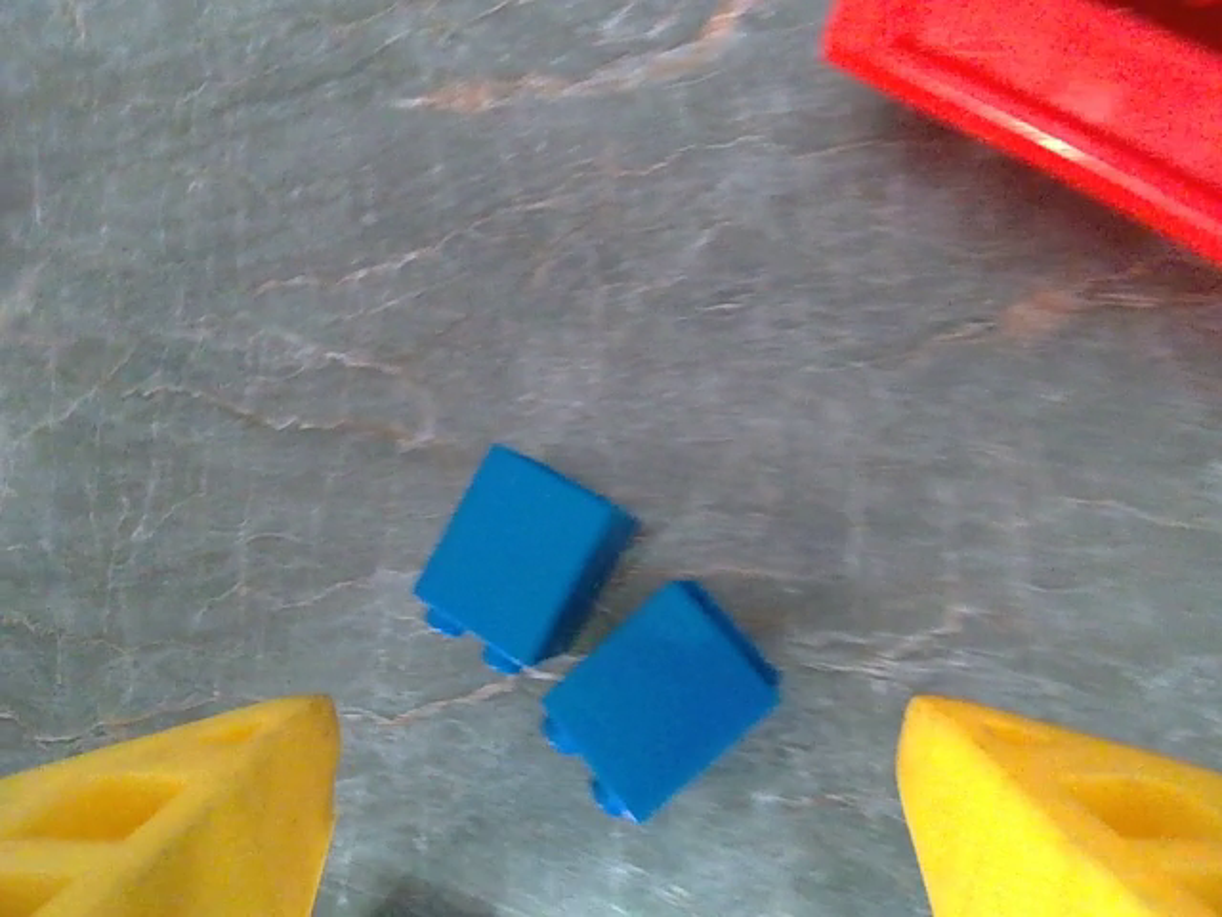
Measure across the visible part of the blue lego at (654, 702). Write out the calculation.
Real size ≈ 3.1 cm
Endpoints: (602, 644), (710, 763)
Size in the image = √((710 − 602)² + (763 − 644)²) = 161 px
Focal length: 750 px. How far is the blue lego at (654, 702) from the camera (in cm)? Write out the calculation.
Distance = focal length × real size / size in the image = 750 × 3.1 / 161 = 14.4 cm
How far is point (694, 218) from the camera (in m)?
0.196
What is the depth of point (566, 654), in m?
0.187
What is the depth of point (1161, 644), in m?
0.159
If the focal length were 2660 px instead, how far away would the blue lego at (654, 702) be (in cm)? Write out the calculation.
Distance = focal length × real size / size in the image = 2660 × 3.1 / 161 = 51.2 cm
